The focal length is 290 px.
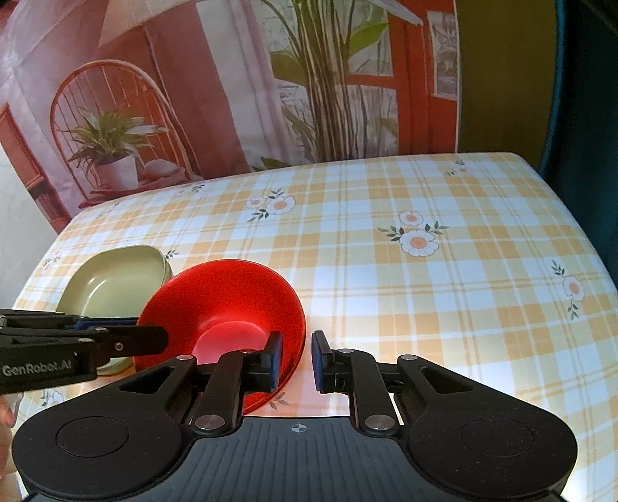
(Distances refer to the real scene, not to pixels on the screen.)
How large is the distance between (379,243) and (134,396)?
0.267 metres

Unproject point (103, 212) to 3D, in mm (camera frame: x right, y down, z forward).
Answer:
(-413, -123, 508)

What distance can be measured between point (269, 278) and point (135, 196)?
0.490m

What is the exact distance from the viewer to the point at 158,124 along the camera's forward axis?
1.581 ft

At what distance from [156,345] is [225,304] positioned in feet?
0.209

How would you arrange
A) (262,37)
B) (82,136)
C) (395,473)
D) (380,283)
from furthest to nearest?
(82,136) → (262,37) → (380,283) → (395,473)

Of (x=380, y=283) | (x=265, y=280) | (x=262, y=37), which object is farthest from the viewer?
(x=262, y=37)

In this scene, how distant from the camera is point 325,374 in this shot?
0.314ft

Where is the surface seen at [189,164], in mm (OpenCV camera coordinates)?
(-232, -228, 564)

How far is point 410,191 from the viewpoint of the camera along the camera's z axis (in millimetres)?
336

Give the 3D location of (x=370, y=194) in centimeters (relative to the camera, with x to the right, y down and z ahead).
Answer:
(9.3, -9.4, 34.4)

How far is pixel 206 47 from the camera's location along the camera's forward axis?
1.172 feet

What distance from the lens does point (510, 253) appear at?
237mm

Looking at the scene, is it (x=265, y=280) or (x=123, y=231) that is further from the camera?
(x=123, y=231)

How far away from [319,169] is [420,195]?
0.535 feet

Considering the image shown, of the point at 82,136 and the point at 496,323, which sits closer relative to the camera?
the point at 496,323

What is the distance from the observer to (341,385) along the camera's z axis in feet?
0.311

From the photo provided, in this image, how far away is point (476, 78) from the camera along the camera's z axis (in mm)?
324

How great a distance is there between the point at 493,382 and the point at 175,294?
9.44 inches

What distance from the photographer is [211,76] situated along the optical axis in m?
0.402

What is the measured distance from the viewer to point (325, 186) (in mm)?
377

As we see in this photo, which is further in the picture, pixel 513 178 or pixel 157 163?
pixel 157 163

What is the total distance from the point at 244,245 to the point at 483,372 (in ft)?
0.901
